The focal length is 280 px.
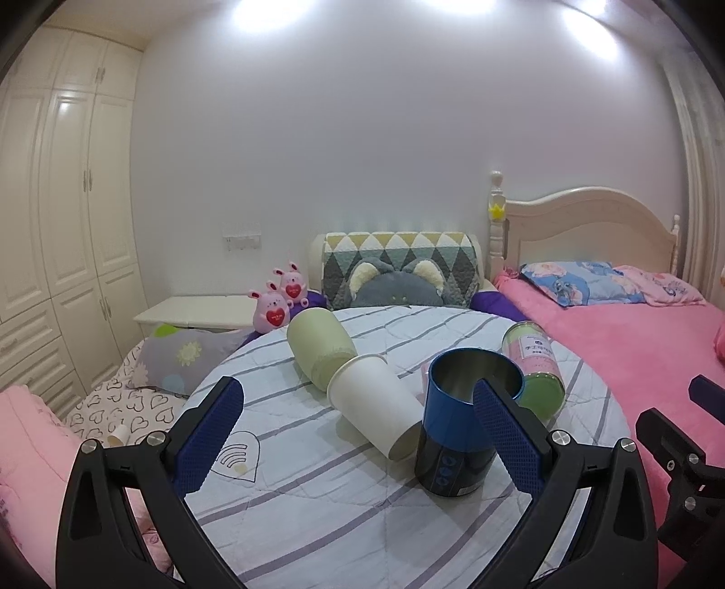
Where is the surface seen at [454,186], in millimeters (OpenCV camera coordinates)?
(465, -523, 1194)

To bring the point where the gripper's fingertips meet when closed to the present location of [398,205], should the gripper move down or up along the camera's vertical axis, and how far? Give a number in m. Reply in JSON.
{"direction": "up", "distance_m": 0.466}

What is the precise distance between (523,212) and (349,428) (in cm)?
131.9

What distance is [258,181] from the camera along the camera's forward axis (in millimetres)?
1290

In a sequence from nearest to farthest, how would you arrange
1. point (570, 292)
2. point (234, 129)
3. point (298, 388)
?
point (298, 388), point (570, 292), point (234, 129)

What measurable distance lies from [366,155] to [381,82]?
40.0cm

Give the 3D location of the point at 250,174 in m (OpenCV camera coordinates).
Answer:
(-0.551, -0.637, 1.279)

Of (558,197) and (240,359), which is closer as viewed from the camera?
(240,359)

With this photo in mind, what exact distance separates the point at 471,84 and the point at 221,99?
132.5cm

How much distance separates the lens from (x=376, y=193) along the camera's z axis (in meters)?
1.253

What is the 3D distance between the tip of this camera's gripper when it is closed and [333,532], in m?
0.139

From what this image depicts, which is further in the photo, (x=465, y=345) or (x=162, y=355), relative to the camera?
(x=162, y=355)

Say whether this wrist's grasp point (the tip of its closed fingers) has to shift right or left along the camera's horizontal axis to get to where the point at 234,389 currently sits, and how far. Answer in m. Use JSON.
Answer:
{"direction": "left", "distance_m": 0.049}

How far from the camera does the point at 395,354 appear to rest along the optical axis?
40.4cm

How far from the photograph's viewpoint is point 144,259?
1.522 metres

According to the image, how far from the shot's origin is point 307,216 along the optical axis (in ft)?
4.358

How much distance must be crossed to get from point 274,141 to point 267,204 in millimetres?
334

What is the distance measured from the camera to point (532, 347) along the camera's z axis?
0.868ft

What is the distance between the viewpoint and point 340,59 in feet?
3.348

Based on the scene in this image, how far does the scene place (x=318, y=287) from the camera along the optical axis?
120.4 centimetres

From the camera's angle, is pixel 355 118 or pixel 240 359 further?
pixel 355 118

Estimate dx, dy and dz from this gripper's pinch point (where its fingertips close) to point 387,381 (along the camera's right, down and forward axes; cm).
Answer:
(2.8, 4.0, 10.9)

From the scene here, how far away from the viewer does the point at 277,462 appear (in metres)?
0.216

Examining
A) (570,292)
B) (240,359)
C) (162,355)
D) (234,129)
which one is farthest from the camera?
(234,129)

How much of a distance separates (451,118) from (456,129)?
0.061m

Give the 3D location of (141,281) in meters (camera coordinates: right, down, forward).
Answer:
(-1.550, -0.114, 1.574)

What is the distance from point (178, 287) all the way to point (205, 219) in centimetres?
50.7
